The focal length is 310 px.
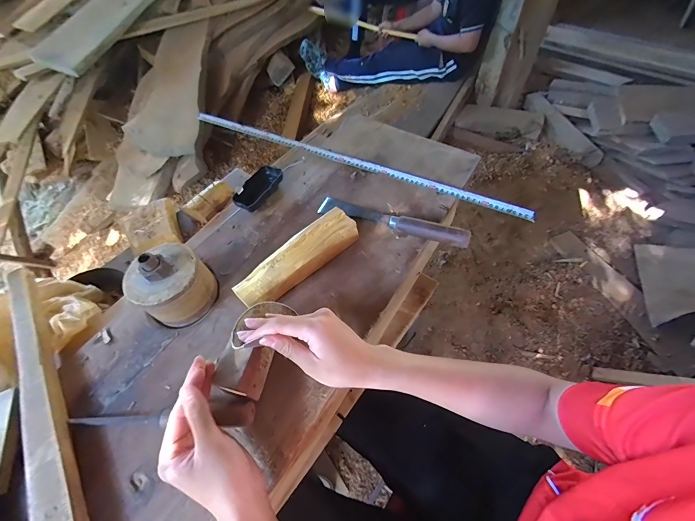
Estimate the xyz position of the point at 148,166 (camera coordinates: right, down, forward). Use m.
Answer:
(-0.945, -0.446, 1.465)

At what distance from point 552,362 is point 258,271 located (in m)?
1.13

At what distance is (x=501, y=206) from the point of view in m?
0.54

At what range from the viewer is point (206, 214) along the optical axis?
27.01 inches

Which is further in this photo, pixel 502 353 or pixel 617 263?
pixel 617 263

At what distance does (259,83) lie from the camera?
2.13m

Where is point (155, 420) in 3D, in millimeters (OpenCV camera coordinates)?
(-236, 196, 379)

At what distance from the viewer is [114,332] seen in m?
0.46

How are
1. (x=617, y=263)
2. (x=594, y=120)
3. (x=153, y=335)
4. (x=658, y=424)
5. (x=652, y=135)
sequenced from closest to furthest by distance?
1. (x=658, y=424)
2. (x=153, y=335)
3. (x=617, y=263)
4. (x=652, y=135)
5. (x=594, y=120)

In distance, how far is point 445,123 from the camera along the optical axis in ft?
5.92

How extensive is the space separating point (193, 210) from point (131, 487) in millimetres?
502

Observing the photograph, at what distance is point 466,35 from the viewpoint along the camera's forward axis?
1570 mm

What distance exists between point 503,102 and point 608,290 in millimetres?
1260

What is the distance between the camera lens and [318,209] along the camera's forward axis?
57.3 cm

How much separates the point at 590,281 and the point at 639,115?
0.94m

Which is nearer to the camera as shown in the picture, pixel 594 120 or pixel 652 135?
pixel 652 135

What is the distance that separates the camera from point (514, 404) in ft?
1.24

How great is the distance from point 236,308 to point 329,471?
77.8 centimetres

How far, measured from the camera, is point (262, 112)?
2.10 m

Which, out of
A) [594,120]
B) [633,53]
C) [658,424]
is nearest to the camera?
[658,424]

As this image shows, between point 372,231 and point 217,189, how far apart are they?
0.40 meters

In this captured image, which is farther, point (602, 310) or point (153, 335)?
point (602, 310)

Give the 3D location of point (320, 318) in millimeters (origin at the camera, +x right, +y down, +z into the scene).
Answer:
(-30, 64, 341)
